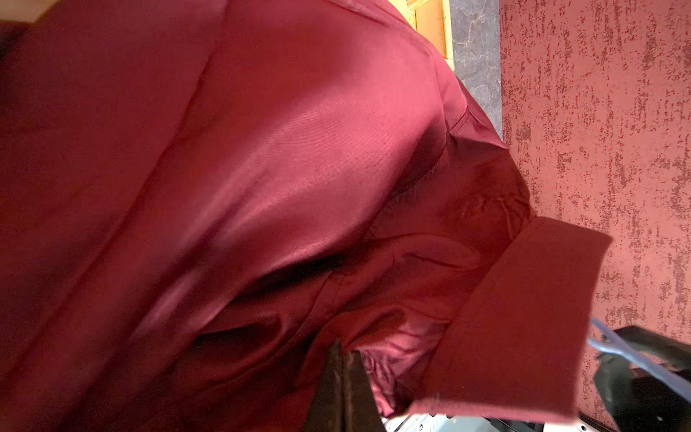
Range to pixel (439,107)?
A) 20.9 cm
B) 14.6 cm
B
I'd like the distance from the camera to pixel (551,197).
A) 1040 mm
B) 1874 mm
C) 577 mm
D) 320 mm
C
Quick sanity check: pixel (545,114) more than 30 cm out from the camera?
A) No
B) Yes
B
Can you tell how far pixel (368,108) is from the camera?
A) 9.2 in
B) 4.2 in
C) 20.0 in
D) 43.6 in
B
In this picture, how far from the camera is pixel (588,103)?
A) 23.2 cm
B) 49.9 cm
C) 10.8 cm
B
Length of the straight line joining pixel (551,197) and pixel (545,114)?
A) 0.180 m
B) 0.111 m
A
